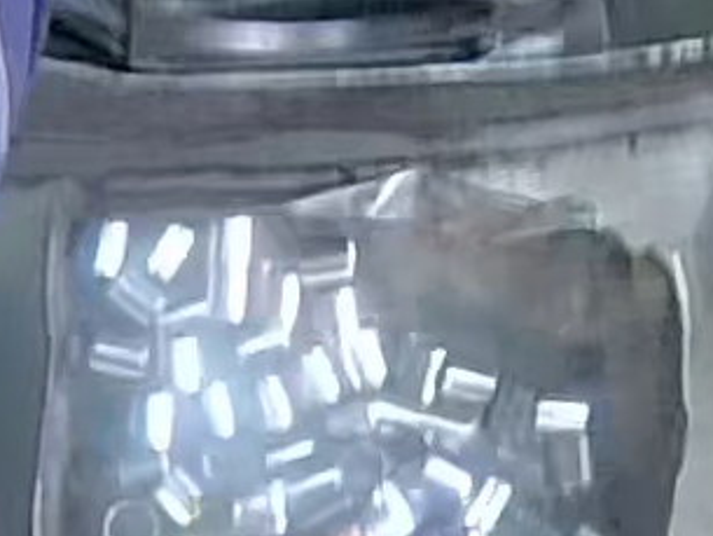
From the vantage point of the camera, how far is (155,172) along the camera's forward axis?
761mm

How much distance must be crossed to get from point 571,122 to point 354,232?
137mm

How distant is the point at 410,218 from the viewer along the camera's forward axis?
0.73 metres

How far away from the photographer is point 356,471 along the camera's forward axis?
727 mm

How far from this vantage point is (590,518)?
732mm

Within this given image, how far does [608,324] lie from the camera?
733 mm

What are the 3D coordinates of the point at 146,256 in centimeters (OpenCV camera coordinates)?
(-10.2, -0.6, 73.1)

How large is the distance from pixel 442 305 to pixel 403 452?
0.08 meters

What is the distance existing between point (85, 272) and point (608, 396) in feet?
0.86

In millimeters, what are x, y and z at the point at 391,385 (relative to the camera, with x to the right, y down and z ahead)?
(17, 58, 737)

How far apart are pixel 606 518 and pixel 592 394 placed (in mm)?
61

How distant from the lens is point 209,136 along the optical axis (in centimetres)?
76.9

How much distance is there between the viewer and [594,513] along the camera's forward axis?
732mm

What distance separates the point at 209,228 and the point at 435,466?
0.16 m

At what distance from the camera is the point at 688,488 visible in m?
0.78

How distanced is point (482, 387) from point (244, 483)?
12.7 centimetres

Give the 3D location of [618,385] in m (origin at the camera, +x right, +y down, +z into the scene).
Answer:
(0.129, 0.058, 0.735)

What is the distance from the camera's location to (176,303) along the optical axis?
0.73m
